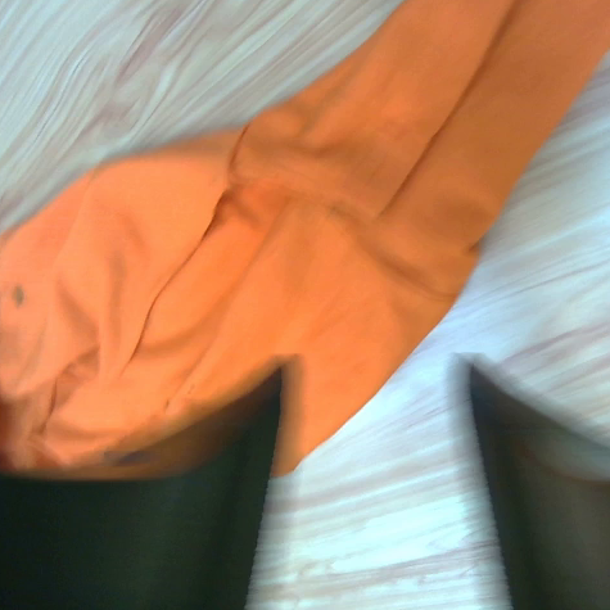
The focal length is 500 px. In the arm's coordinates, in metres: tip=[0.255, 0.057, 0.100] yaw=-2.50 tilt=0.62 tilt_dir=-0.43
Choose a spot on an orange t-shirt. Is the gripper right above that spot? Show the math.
Orange t-shirt: at (297, 251)
Going straight down, the gripper lands at: (438, 289)
Error right in the picture ≈ -0.070 m
Error up in the picture ≈ 0.012 m
Picture right, in the arm's axes = (cos(yaw), sin(yaw)) = (cos(-2.50), sin(-2.50)) = (-0.801, -0.598)
Picture up, in the arm's axes = (-sin(yaw), cos(yaw)) = (0.598, -0.801)
Move = error right × picture right + error up × picture up = -0.070 × (-0.801, -0.598) + 0.012 × (0.598, -0.801) = (0.063, 0.032) m
New position = tip + move = (0.255, 0.057) + (0.063, 0.032) = (0.318, 0.089) m
Distance to move = √(0.063² + 0.032²) = 0.071 m
Lined up (within 0.02 m)? 0.071 ≥ 0.02, so no
